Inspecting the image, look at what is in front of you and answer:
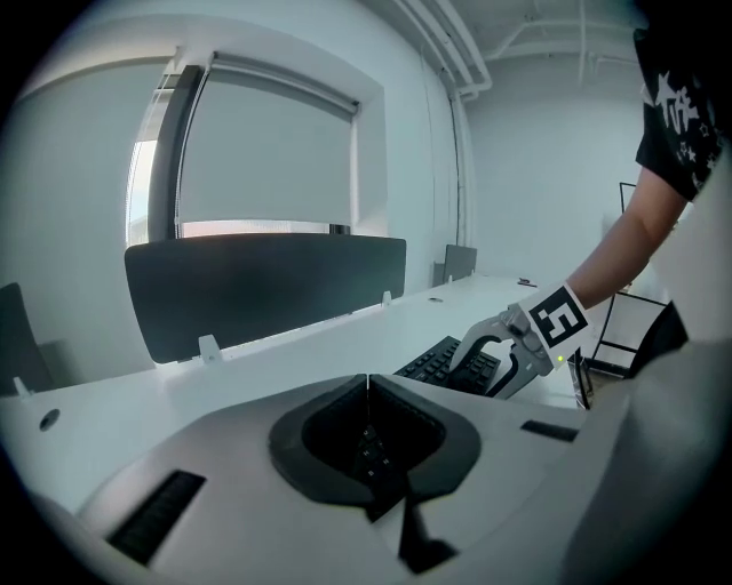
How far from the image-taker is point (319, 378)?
0.270 metres

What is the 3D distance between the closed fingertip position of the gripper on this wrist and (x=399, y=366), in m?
0.225

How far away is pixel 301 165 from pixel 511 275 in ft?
6.202

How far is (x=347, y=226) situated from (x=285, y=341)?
644mm

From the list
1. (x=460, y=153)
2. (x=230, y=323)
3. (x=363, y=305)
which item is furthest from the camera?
(x=460, y=153)

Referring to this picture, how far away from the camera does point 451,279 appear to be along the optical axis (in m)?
1.074

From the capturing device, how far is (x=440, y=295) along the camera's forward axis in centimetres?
79.3

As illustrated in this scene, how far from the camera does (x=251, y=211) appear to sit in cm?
48.8

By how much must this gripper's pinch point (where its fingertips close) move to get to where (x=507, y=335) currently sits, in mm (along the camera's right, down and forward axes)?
(179, 5, 78)

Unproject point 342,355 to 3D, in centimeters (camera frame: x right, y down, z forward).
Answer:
(-4.8, 13.2, 34.0)

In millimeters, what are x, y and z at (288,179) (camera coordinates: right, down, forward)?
(-290, -422, 550)

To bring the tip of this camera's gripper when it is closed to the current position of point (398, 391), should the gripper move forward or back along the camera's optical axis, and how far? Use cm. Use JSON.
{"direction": "back", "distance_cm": 2.8}

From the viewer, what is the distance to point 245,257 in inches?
11.72

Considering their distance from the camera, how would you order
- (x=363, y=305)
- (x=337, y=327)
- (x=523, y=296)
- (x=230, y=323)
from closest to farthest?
1. (x=230, y=323)
2. (x=337, y=327)
3. (x=363, y=305)
4. (x=523, y=296)

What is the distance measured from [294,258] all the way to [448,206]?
1.291 metres

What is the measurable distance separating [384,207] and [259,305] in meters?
0.600

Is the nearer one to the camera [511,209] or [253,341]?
[253,341]

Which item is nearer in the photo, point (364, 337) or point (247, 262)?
point (247, 262)

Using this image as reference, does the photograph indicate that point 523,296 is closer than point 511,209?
Yes

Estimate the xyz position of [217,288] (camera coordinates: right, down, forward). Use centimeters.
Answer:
(-28.4, -0.6, 27.1)

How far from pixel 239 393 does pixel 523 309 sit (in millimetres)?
416

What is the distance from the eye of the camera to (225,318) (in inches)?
11.40

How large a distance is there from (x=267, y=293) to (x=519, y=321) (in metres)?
0.436

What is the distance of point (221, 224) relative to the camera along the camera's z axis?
0.462 m

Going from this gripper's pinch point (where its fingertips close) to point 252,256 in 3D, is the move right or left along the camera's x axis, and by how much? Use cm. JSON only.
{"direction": "left", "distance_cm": 23.7}

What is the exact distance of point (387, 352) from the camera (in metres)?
0.354

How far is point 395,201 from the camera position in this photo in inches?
27.64
